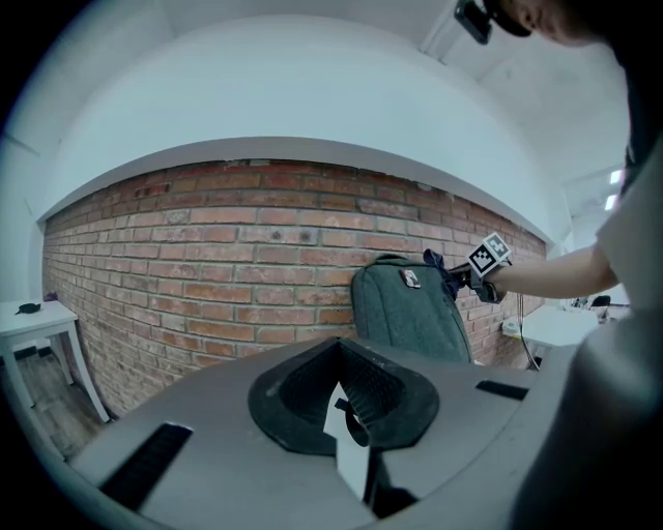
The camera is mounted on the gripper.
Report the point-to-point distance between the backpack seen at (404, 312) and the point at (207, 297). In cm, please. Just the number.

52.7

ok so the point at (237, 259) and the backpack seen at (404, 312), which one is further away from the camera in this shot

point at (237, 259)

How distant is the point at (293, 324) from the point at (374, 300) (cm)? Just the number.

24.9

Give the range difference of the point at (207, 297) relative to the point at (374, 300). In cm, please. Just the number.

6.5

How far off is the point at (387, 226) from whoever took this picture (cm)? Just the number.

49.2

